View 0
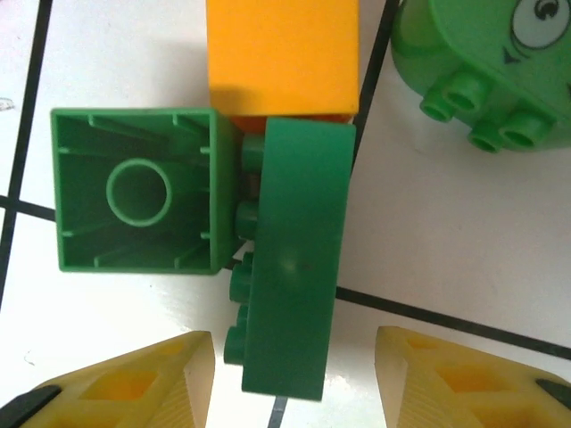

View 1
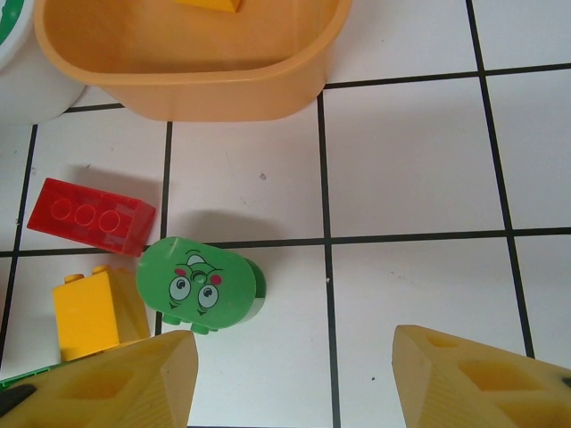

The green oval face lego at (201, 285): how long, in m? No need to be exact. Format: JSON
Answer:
{"value_m": 0.06}
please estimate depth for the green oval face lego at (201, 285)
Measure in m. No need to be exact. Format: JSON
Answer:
{"value_m": 0.17}
